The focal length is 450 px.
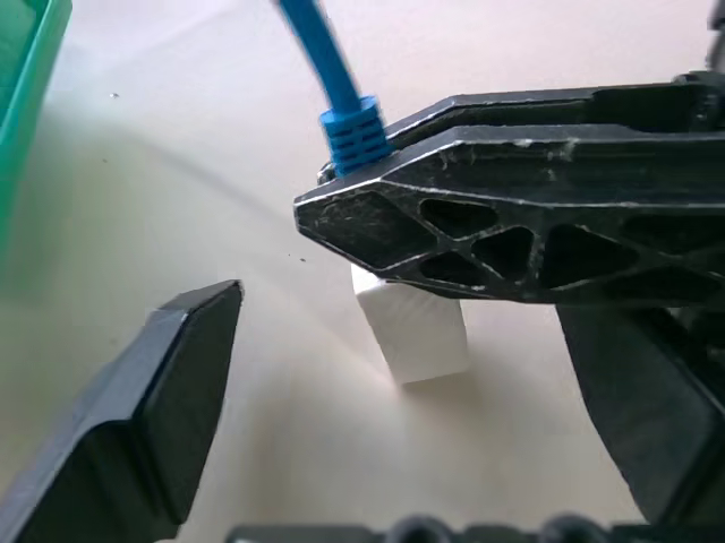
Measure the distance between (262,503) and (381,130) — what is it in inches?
2.97

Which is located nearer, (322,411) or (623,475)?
(623,475)

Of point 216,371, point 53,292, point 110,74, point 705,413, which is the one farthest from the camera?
point 110,74

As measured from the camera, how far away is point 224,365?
92 mm

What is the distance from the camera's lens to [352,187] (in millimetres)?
65

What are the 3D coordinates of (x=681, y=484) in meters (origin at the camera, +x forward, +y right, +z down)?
(0.060, 0.044, 0.029)

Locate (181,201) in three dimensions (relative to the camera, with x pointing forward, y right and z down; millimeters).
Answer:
(144, -59, -23)

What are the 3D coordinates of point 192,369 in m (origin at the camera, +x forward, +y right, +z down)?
(0.072, -0.028, 0.016)

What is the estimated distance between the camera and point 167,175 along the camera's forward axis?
151 mm

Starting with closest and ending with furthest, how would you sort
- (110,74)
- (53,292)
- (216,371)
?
(216,371), (53,292), (110,74)

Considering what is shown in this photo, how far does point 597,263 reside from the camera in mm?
61

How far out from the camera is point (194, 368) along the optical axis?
73mm

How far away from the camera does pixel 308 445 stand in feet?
0.33

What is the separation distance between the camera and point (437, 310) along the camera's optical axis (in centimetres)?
9.0

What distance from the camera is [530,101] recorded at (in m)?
0.07

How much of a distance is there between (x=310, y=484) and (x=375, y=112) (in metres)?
0.07

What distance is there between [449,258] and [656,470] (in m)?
0.04

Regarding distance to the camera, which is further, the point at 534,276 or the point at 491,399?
the point at 491,399

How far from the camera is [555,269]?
0.205 ft

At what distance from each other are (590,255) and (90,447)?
7.0 cm

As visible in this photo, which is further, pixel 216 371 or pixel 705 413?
pixel 216 371

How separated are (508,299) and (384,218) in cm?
2.2

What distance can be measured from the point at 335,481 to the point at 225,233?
8.0 centimetres
